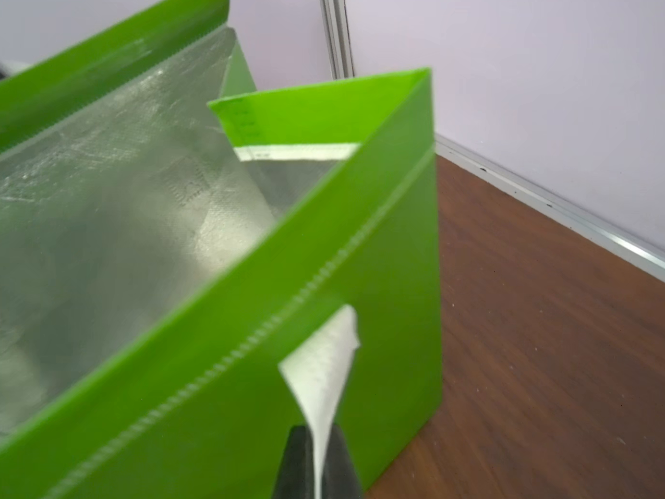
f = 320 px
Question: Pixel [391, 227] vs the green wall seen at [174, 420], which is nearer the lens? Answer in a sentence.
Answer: Depth-wise, of pixel [391, 227] and the green wall seen at [174, 420], the nearer is the green wall seen at [174, 420].

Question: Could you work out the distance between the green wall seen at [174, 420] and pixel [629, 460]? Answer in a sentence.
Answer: The 3D distance between the green wall seen at [174, 420] and pixel [629, 460] comes to 11.7 inches.

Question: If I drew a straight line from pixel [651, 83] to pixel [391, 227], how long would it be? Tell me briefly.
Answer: The 3D distance between pixel [651, 83] and pixel [391, 227] comes to 12.1 inches.

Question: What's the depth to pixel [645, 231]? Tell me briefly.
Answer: The camera is separated from pixel [645, 231] by 13.3 inches.

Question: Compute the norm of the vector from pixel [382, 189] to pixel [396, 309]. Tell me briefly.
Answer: The 3D distance between pixel [382, 189] and pixel [396, 309] comes to 2.1 inches.

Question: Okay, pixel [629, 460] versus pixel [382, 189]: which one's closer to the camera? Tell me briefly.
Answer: Depth-wise, of pixel [629, 460] and pixel [382, 189], the nearer is pixel [382, 189].

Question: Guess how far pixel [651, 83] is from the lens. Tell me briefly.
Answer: Along the camera's viewing axis, pixel [651, 83] is 11.3 inches out.

